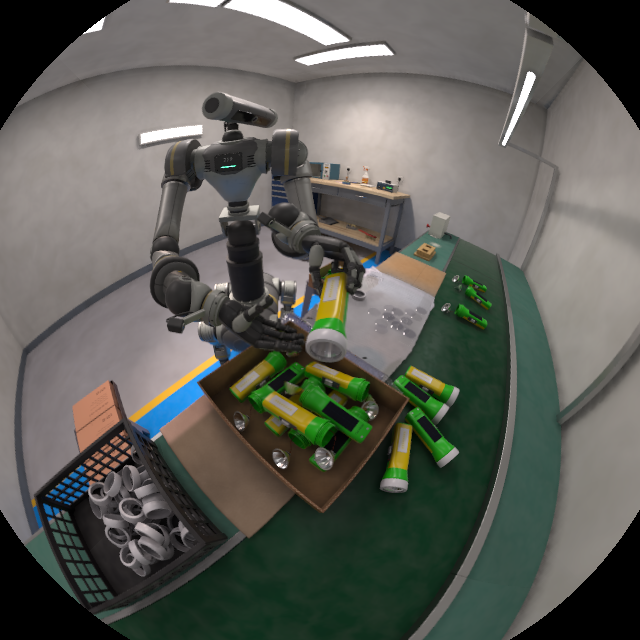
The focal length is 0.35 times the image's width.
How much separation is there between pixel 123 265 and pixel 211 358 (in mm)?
1980

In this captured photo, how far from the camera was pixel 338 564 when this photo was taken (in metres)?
0.217

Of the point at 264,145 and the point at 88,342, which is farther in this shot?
the point at 88,342

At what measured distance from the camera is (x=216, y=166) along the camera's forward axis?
529 millimetres

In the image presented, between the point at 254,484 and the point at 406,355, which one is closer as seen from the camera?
the point at 254,484

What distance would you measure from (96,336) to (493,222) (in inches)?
177.81

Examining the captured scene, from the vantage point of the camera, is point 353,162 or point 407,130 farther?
point 353,162

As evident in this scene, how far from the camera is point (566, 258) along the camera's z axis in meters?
0.674

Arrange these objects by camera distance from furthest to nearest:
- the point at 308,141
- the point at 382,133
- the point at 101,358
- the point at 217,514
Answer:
the point at 308,141 → the point at 382,133 → the point at 101,358 → the point at 217,514

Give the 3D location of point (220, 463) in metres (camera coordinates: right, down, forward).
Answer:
(-0.193, 0.278, 0.343)

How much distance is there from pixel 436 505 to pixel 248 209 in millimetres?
1044

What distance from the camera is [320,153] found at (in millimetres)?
2868

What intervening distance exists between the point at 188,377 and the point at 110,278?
1992 millimetres

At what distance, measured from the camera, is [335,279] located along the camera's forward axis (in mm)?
345

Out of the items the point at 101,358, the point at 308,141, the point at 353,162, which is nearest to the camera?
the point at 101,358

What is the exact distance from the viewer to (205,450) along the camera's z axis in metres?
0.357

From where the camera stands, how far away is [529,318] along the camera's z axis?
818 mm

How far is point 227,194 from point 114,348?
176.3 centimetres

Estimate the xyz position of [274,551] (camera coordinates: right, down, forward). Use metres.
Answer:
(-0.078, 0.395, 0.230)

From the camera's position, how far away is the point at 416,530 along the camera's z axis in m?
0.259

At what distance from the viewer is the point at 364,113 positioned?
6.929 feet

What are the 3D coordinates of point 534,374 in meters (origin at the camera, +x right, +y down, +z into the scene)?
(0.797, 0.203, 0.543)

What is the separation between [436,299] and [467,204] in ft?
7.322
